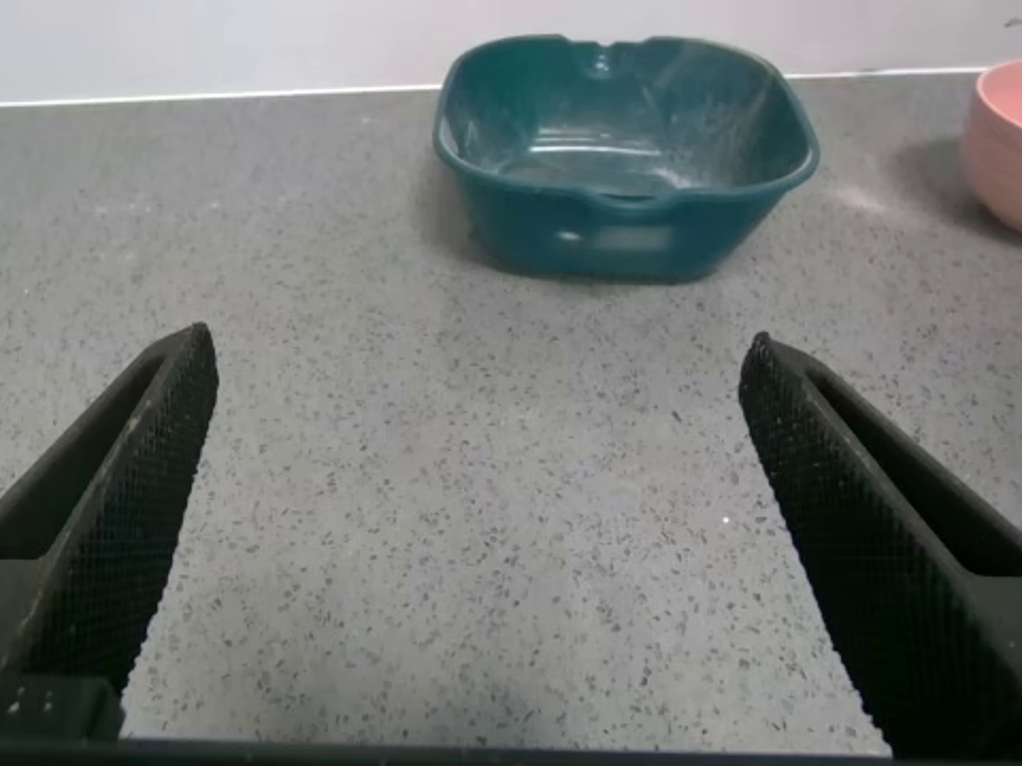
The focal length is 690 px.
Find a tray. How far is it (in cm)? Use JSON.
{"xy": [622, 203], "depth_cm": 35.4}
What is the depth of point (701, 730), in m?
0.241
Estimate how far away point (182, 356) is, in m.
0.111
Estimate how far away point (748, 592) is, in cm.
27.6
